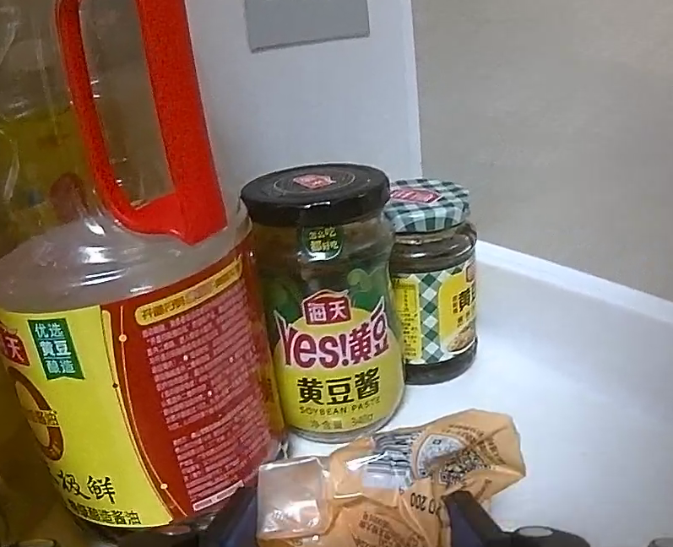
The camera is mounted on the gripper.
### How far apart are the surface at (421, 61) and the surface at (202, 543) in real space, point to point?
32.1 centimeters

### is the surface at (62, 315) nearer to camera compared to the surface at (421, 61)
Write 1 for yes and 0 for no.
1

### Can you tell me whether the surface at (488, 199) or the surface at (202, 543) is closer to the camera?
the surface at (202, 543)

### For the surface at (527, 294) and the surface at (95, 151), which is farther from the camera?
the surface at (527, 294)

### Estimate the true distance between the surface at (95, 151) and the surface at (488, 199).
23.6 centimeters

